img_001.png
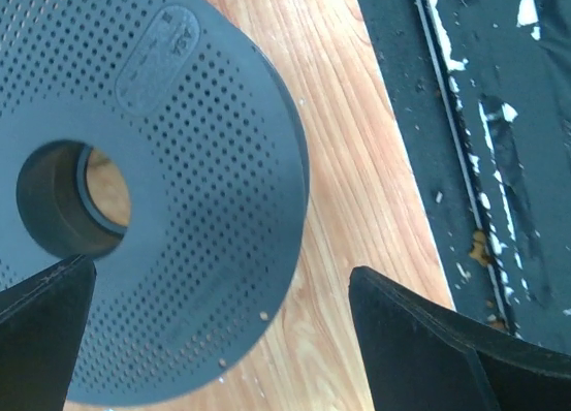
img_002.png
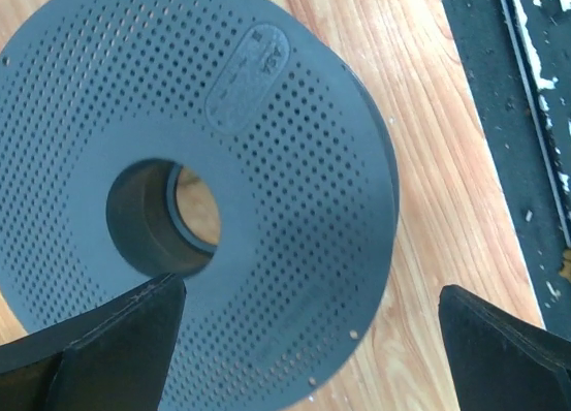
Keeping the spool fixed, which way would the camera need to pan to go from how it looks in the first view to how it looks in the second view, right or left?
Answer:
left
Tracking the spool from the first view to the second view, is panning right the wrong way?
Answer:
no
